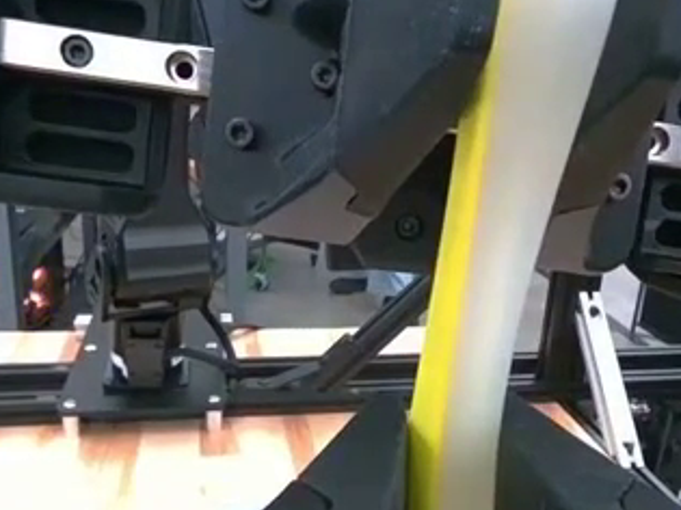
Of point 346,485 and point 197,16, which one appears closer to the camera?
point 346,485

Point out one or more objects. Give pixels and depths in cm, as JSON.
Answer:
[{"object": "yellow brush", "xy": [459, 236], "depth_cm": 8.6}]

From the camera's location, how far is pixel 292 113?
132mm

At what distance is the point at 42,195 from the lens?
16.0 cm

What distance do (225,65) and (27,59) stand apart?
0.051 m

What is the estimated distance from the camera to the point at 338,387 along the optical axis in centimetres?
58.4

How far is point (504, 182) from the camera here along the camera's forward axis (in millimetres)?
85

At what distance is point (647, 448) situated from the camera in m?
0.636

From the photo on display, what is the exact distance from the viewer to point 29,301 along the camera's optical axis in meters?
2.061

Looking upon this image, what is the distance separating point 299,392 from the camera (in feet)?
1.872

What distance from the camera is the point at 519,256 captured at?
0.280 ft

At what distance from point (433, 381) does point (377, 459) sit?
1.5 centimetres

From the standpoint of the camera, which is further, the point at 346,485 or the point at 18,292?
the point at 18,292

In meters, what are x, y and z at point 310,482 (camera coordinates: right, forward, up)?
(-0.003, 0.073, -0.024)

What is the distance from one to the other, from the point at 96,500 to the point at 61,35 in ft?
1.231

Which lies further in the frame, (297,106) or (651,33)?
(297,106)

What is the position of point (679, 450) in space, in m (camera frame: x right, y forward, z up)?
(0.326, 0.640, -0.187)

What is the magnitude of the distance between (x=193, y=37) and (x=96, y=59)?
2.2 cm
